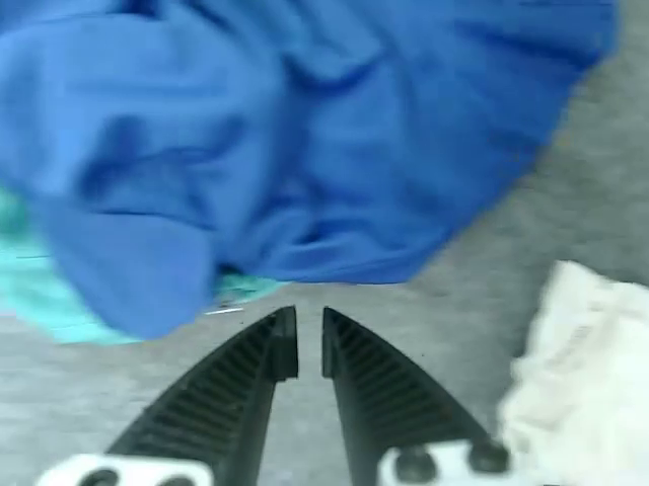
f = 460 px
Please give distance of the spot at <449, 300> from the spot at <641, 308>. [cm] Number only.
9.4

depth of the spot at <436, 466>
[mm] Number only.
75

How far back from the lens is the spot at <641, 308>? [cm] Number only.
23.2

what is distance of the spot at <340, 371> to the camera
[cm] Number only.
11.1

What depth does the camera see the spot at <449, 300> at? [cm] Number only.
24.5

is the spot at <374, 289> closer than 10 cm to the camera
no

